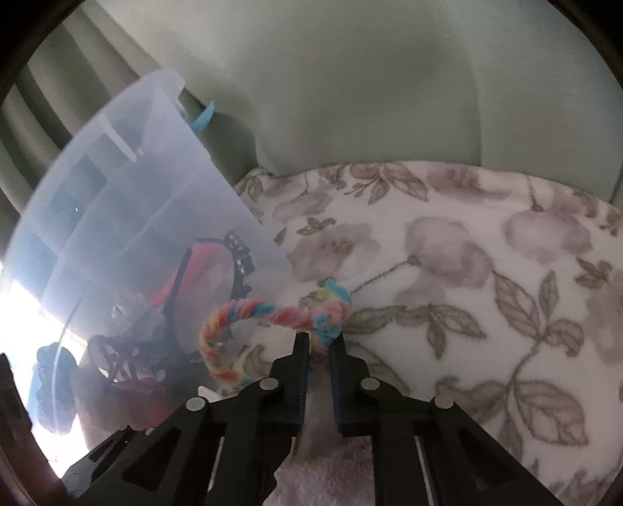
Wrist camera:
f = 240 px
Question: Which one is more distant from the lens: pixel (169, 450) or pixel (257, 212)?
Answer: Pixel (257, 212)

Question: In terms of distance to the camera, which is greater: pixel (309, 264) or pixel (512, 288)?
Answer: Pixel (309, 264)

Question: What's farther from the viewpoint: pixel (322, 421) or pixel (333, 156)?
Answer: Pixel (333, 156)

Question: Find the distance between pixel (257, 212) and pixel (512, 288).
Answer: Approx. 26 centimeters

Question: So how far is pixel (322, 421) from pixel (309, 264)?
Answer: Approx. 11 centimeters

